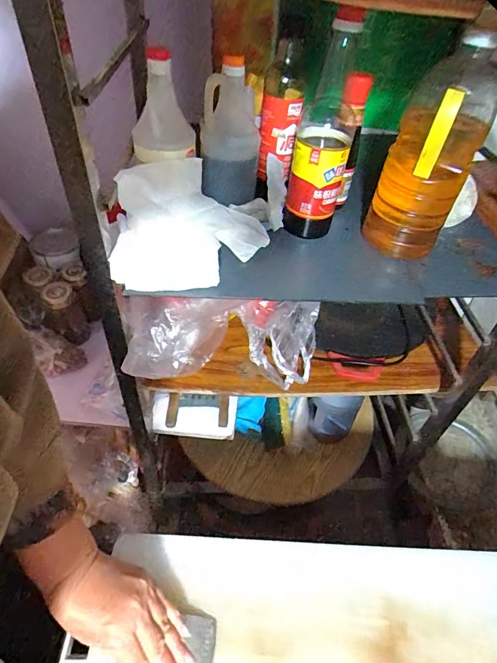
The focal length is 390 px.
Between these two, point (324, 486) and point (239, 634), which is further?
point (324, 486)

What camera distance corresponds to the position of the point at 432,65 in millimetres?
470

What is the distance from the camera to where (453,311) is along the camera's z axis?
3.012ft

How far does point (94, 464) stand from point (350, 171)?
915 mm

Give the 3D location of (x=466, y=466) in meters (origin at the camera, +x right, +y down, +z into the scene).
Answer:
(0.562, 0.346, 1.010)

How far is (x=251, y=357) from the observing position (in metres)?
0.845

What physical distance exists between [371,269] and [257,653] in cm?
47.7

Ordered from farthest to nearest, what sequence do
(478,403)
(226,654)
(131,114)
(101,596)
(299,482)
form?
(478,403) > (299,482) > (131,114) > (226,654) > (101,596)

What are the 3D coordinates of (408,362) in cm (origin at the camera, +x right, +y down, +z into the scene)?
(34.9, 6.7, 85.0)

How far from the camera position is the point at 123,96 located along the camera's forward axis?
30.71 inches

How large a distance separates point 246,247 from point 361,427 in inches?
26.31

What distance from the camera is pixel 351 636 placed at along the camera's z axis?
1.425 feet

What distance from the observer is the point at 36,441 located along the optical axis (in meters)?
0.359

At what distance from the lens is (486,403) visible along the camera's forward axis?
1.086m

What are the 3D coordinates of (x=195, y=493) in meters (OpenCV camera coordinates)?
(-0.135, 0.413, 1.012)

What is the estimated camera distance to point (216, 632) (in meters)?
0.423

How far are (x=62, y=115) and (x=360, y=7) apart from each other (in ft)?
0.958

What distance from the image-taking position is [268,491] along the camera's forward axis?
986 mm

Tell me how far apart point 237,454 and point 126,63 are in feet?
2.907

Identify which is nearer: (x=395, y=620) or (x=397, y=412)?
(x=395, y=620)

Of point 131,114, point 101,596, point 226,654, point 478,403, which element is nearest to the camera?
point 101,596

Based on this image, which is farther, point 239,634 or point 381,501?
point 381,501

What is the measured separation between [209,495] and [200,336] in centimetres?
52.7
